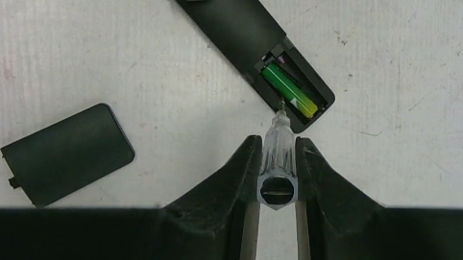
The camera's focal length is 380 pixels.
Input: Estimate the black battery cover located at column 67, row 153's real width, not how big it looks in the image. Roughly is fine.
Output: 4 cm
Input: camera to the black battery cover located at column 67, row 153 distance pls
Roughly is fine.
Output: 20 cm
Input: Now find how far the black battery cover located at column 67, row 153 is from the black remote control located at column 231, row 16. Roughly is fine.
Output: 12 cm
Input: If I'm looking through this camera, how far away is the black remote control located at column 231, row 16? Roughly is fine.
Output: 22 cm
